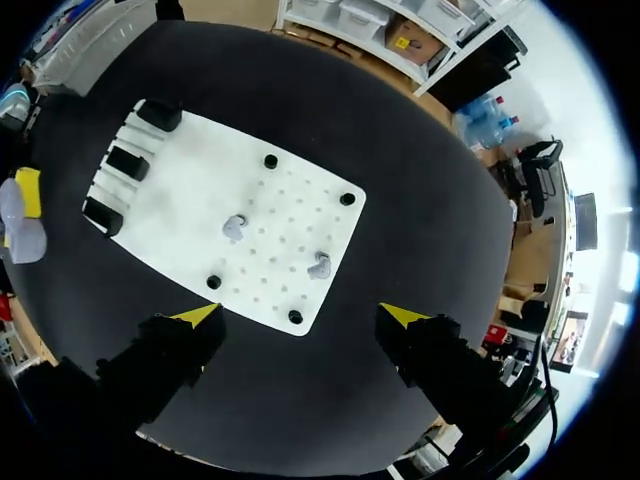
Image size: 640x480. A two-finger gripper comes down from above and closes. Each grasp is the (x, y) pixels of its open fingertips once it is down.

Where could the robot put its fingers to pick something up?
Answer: [[313, 245], [314, 285]]

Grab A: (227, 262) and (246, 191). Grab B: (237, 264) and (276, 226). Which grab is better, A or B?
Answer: A

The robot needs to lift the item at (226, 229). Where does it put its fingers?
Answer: [[217, 221], [258, 230]]

